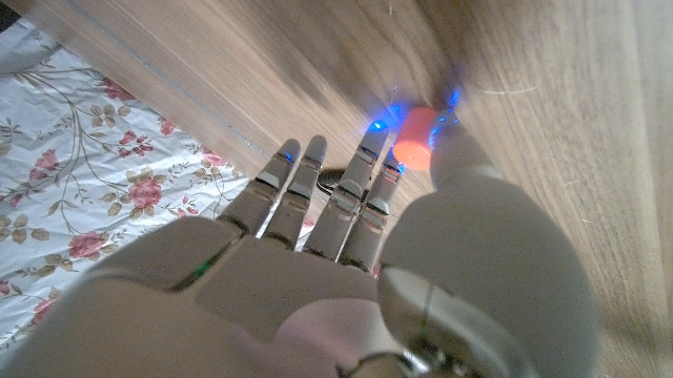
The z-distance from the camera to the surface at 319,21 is 125 mm.
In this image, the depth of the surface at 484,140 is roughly 136 mm.
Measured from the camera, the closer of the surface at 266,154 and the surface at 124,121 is the surface at 266,154.
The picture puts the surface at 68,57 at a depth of 438 mm.
